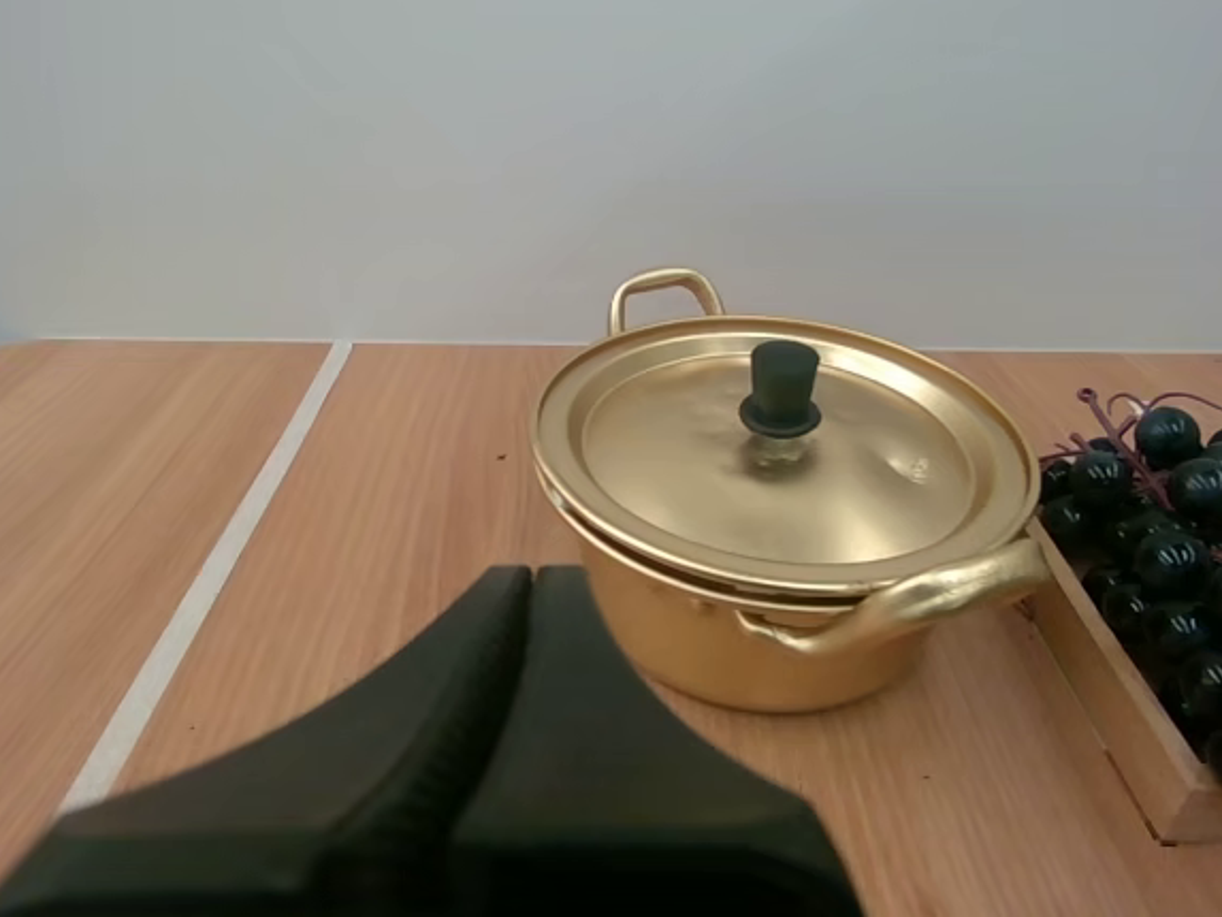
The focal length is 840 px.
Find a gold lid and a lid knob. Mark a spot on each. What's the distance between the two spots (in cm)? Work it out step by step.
Gold lid: pixel (913, 478), depth ≈ 26.9 cm
Lid knob: pixel (779, 410), depth ≈ 27.8 cm
Offset in the image plane ≈ 4.7 cm
Depth offset = 27.8 − 26.9 = 0.9 cm
Total distance = √(offset in the image plane² + depth offset²) = √(4.7² + 0.9²) = 4.8 cm
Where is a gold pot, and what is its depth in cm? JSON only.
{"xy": [785, 491], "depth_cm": 25.7}
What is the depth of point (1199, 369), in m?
0.488
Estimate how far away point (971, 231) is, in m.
0.464
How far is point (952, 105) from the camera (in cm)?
42.7
